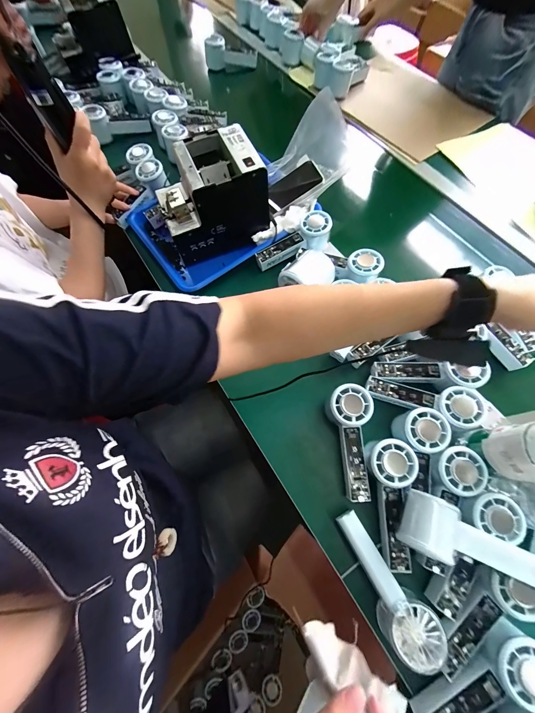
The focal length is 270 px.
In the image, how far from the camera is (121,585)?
21.1 centimetres

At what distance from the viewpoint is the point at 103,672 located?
18.0cm

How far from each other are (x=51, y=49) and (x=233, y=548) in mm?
1407

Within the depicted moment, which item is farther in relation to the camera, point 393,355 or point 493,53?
point 493,53

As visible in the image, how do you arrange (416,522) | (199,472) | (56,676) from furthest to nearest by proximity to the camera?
1. (199,472)
2. (416,522)
3. (56,676)

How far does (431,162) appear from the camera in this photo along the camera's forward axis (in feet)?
2.150

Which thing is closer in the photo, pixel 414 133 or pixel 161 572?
pixel 161 572

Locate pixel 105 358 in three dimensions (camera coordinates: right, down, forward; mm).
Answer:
(-112, 1, 187)

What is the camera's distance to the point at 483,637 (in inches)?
11.80

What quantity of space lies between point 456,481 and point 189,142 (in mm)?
647

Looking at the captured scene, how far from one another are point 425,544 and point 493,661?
150 mm

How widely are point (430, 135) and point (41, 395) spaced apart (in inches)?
42.44

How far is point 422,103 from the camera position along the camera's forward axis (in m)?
0.774

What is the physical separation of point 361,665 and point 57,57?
149.3 centimetres

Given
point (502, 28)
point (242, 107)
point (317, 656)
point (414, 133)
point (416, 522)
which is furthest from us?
point (242, 107)

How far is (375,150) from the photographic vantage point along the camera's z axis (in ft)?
3.525

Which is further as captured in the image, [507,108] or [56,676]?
[507,108]

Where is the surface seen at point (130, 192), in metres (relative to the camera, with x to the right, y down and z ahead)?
(-0.290, -0.346, 0.570)

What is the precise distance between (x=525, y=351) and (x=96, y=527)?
60.1cm

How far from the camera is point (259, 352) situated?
278mm

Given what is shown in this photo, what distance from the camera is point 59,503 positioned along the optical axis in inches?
6.90

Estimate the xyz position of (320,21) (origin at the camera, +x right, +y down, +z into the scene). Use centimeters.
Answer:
(14.1, -89.6, 72.3)

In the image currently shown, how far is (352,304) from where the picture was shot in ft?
0.822
